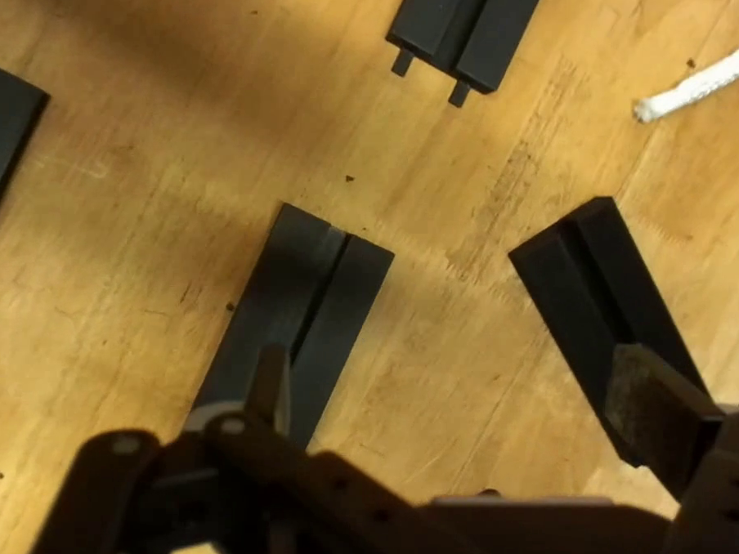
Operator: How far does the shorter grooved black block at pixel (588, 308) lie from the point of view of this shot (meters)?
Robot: Around 0.349 meters
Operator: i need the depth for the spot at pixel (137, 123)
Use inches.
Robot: Around 11.5 inches
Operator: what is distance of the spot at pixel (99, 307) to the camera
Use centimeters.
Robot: Around 29.7 centimeters
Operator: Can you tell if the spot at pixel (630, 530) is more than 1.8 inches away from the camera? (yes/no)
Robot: Yes
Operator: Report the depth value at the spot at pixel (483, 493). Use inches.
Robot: Around 14.2 inches
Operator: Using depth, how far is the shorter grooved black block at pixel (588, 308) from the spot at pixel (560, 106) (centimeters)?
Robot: Around 11.5 centimeters
